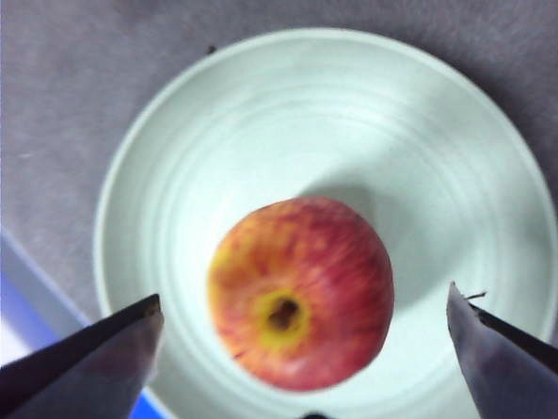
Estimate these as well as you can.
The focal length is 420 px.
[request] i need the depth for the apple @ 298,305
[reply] Close to 0.136 m.
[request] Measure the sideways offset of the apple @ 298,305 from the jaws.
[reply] Around 0.003 m left.
